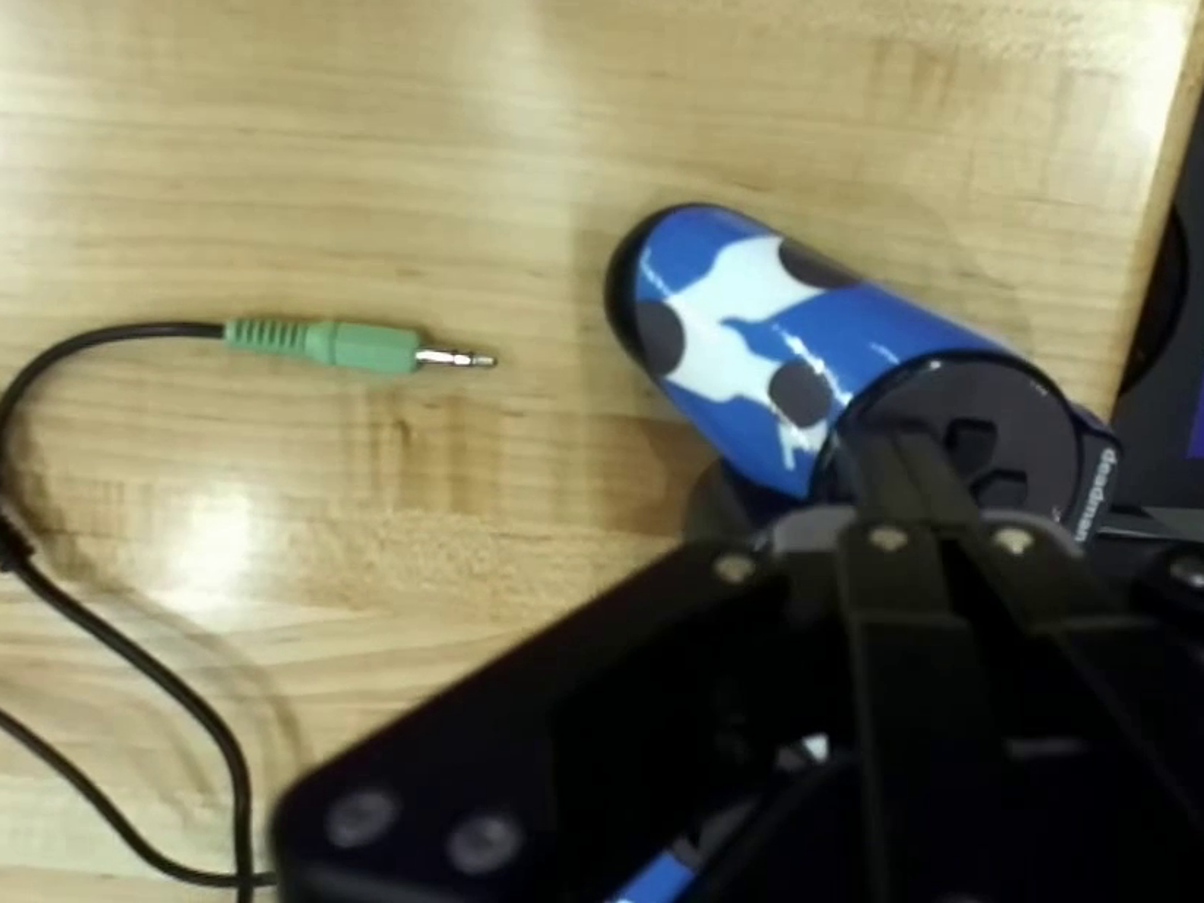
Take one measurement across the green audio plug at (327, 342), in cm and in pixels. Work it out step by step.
Actual span ≈ 5.1 cm
Edge pixels: (222, 331), (495, 361)
Span in pixels = √((495 − 222)² + (361 − 331)²) = 275 px
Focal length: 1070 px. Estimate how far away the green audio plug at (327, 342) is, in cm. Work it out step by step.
Distance from the camera = focal length × actual span / span in pixels = 1070 × 5.1 / 275 = 19.8 cm
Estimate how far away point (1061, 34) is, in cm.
19.7
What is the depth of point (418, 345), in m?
0.207
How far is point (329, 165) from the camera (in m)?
0.202
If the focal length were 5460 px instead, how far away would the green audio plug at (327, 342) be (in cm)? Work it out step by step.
Distance from the camera = focal length × actual span / span in pixels = 5460 × 5.1 / 275 = 101.3 cm
